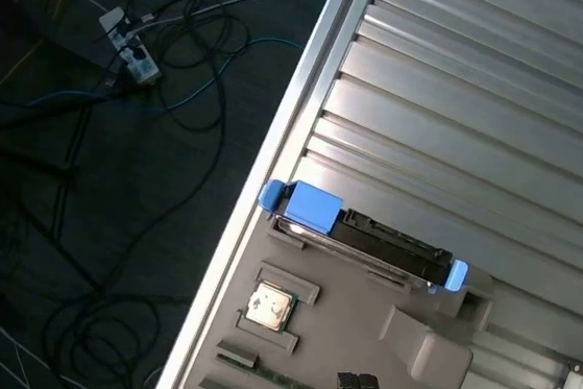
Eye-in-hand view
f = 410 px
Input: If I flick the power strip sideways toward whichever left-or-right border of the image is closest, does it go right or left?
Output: left
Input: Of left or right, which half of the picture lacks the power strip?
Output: right
